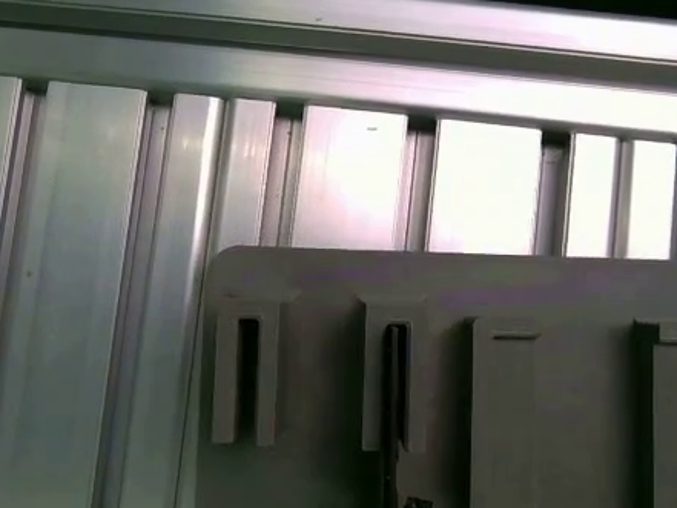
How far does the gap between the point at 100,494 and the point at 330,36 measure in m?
0.147

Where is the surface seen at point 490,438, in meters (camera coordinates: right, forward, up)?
(0.039, 0.160, -0.048)

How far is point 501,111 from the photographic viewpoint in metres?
0.178

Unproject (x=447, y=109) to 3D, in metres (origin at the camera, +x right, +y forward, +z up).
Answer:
(0.031, 0.177, 0.042)

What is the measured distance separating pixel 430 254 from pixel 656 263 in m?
0.064

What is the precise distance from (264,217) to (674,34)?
0.132 m

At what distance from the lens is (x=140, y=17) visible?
0.175 metres

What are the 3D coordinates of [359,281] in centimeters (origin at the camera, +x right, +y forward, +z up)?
(0.6, 16.8, -0.8)

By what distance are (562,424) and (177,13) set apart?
0.160 meters

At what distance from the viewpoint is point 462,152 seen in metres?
0.178

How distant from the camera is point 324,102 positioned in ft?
0.578

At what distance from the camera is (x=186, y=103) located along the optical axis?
0.174 m

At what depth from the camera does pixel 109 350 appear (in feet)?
0.558

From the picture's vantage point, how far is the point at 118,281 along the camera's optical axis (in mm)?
171

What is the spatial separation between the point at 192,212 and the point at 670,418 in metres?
0.140

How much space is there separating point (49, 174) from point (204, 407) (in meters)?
0.080

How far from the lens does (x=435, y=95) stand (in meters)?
0.177

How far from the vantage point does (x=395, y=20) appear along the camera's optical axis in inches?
6.98
